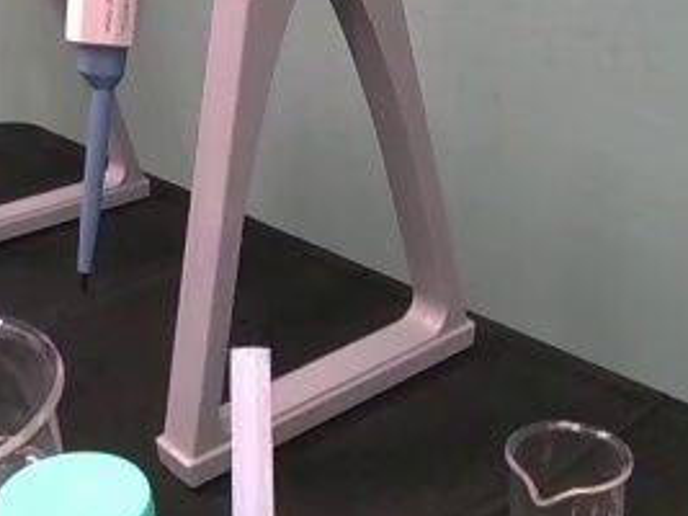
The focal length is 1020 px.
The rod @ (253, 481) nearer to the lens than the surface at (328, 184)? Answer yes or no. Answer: Yes.
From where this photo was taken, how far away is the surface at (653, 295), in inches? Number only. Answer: 30.8
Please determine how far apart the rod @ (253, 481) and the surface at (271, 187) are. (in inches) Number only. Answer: 36.8
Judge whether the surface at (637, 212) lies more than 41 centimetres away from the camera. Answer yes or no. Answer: Yes.
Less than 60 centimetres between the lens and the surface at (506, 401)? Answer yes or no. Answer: Yes.
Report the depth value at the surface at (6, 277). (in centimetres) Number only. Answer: 58.2
